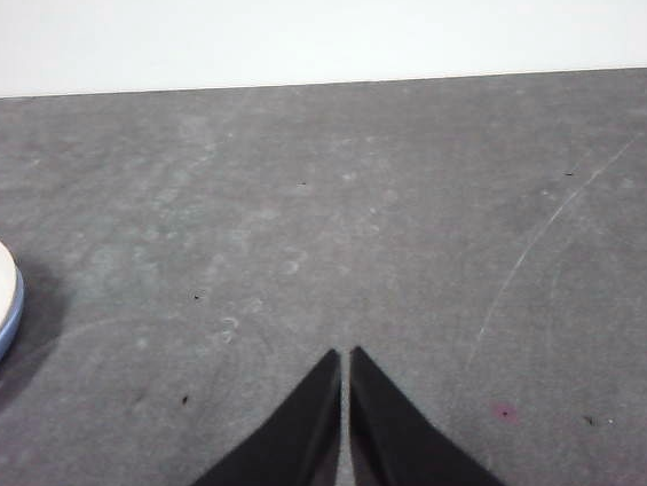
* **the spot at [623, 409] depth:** 242mm
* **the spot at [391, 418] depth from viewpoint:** 87mm
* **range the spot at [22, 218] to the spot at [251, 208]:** 197mm
